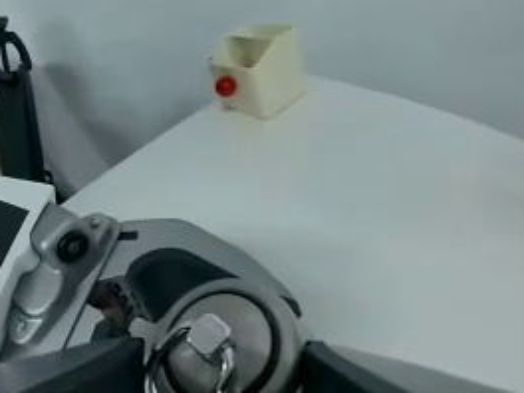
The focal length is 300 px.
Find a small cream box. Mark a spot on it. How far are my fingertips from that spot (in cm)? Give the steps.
Where the fingertips would meet: pixel (209, 342), depth: about 10.7 cm
Small cream box: pixel (261, 66), depth: about 37.6 cm
Forward = object depth - fingertip depth = 37.6 - 10.7 = 26.9 cm
Right of the fingertips: about 5.0 cm
Down from the fingertips: about -23.1 cm
Distance = sqrt(forward^2 + right^2 + down^2) = sqrt(26.9^2 + 5.0^2 + (-23.1)^2) = 35.8 cm
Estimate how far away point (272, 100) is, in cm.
41.6
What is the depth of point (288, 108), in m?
0.44
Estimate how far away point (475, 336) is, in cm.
16.7
